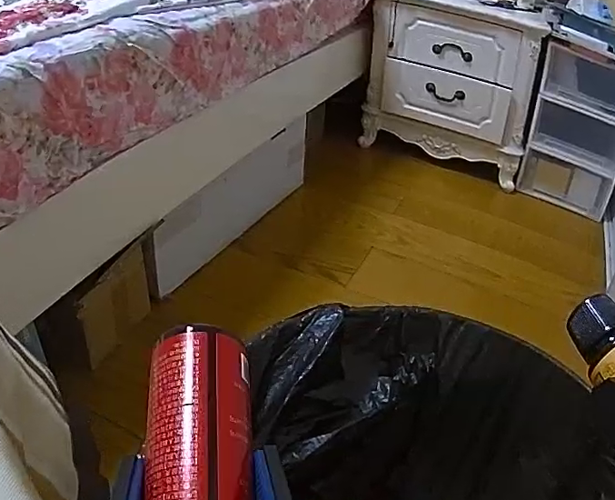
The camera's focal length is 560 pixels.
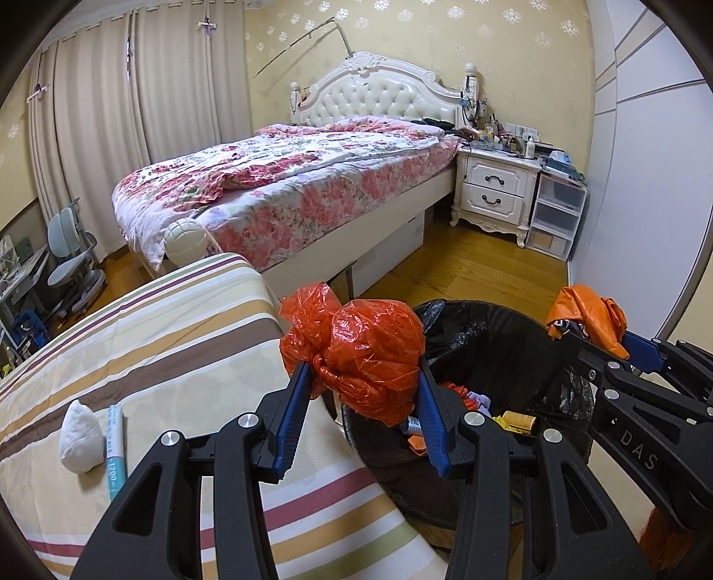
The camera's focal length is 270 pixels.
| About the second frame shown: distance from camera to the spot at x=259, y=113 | 100.4 inches. |
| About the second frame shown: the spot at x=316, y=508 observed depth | 4.5 inches. |
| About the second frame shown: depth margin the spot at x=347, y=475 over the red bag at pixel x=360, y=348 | 1.2 inches. |
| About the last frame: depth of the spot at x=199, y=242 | 18.1 inches. |
